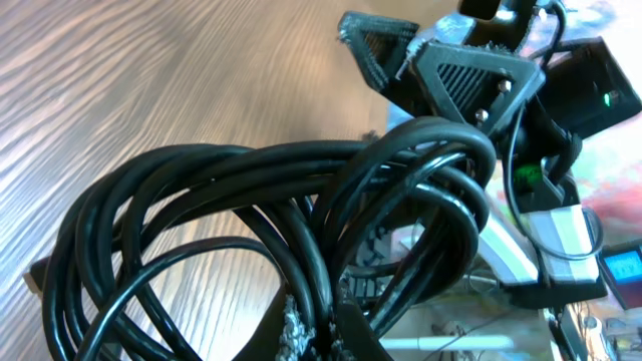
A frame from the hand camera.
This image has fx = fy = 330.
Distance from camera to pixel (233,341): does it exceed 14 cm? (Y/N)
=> Y.
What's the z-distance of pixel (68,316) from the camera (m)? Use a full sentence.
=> From the lens, pixel (68,316) is about 0.100 m away.
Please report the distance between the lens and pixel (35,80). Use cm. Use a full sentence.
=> The camera is separated from pixel (35,80) by 23.8 cm.
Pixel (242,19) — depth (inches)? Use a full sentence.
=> Pixel (242,19) appears at a camera distance of 16.6 in.
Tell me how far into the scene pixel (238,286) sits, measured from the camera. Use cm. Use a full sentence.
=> Relative to the camera, pixel (238,286) sits at a depth of 30.6 cm.
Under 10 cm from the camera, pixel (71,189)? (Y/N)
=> N.
